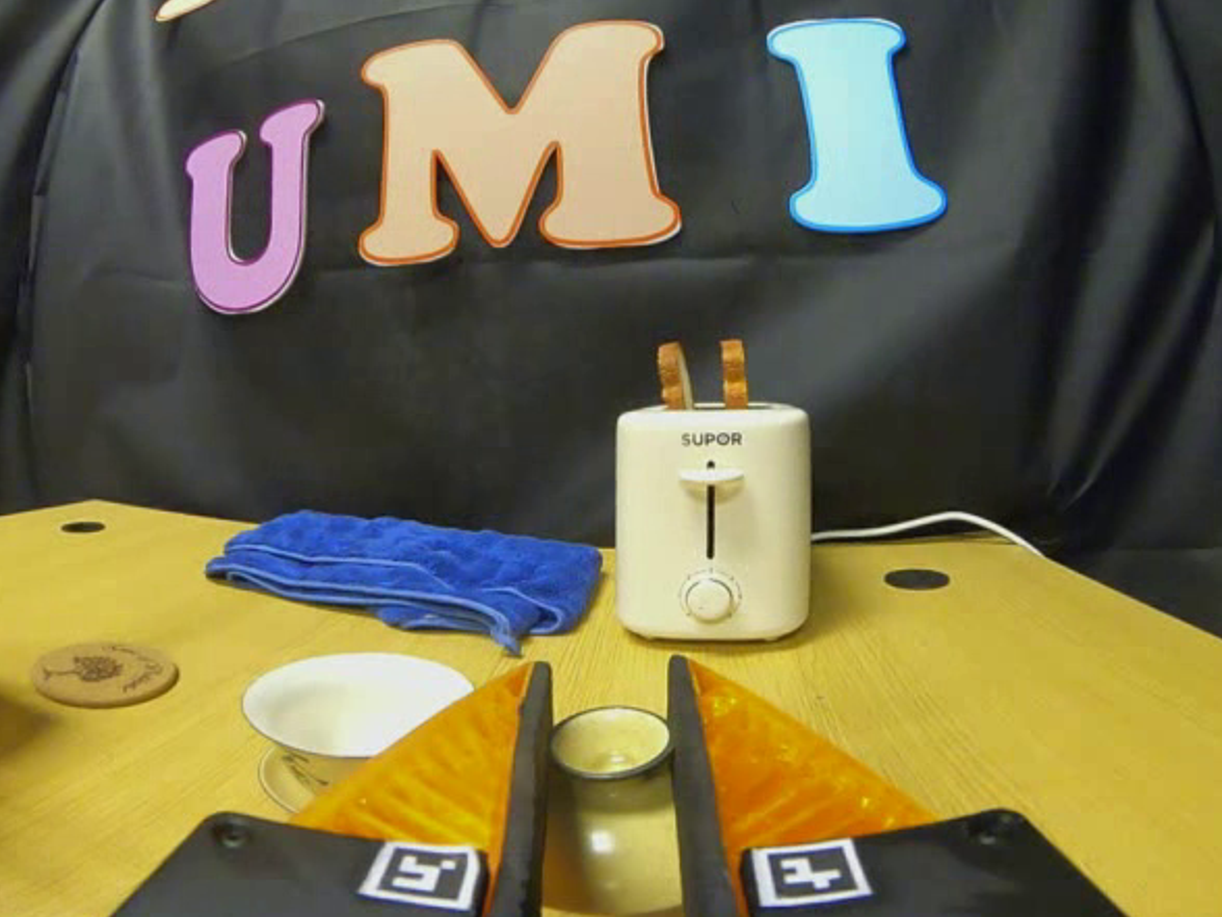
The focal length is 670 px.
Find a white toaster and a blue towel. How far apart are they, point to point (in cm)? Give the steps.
White toaster: pixel (711, 460), depth ≈ 40.3 cm
Blue towel: pixel (499, 585), depth ≈ 48.0 cm
Difference across the image ≈ 19.1 cm
Depth difference = 48.0 − 40.3 = 7.7 cm
Distance = √(difference across the image² + depth difference²) = √(19.1² + 7.7²) = 20.6 cm
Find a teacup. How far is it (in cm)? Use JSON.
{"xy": [333, 703], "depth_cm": 22.2}
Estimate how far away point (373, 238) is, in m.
0.748
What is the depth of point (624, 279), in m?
0.717
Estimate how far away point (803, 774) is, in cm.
8.9
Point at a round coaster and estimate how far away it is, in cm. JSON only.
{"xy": [102, 672], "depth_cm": 26.7}
